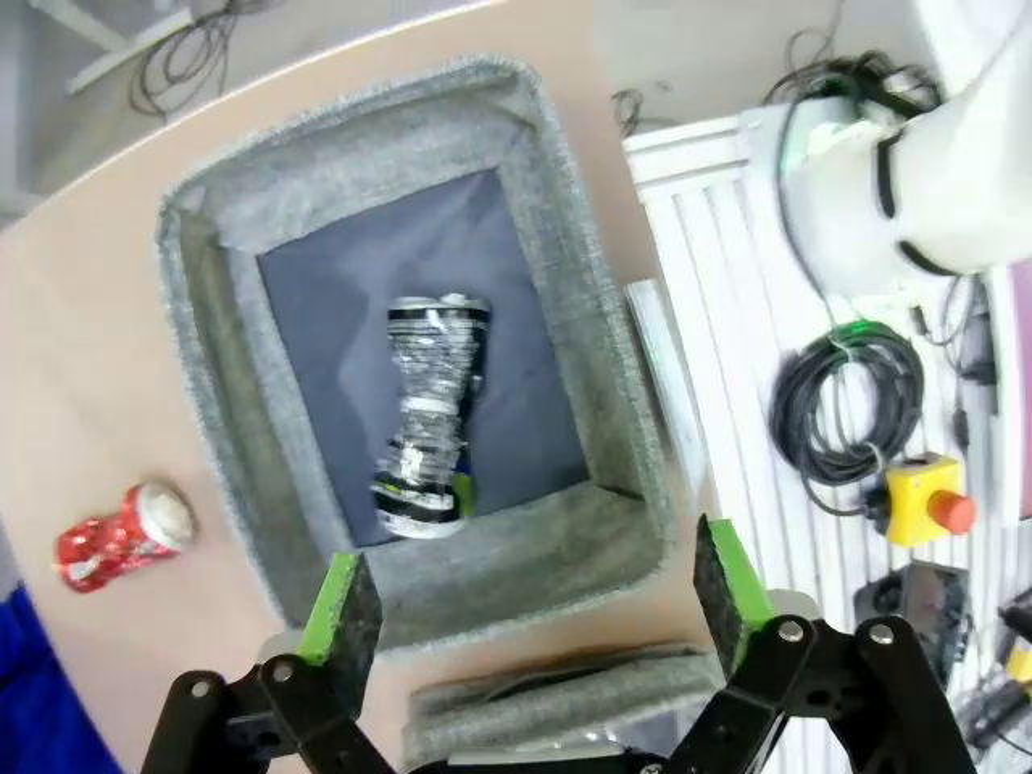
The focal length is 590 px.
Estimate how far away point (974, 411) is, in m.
0.485
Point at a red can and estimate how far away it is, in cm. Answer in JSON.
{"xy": [124, 536], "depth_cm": 33.4}
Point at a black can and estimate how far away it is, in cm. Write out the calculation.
Pixel: (428, 415)
Edge pixels: (418, 537), (441, 296)
Apparent span = √((441 − 418)² + (537 − 296)²) = 242 px
Physical span ≈ 13.2 cm
Distance from the camera = focal length × physical span / apparent span = 590 × 13.2 / 242 = 32.2 cm
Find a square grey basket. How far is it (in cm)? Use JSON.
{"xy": [210, 339], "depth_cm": 30.2}
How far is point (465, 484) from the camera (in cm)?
33.4
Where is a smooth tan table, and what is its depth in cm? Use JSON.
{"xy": [81, 403], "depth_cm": 36.5}
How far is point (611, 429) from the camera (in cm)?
33.8
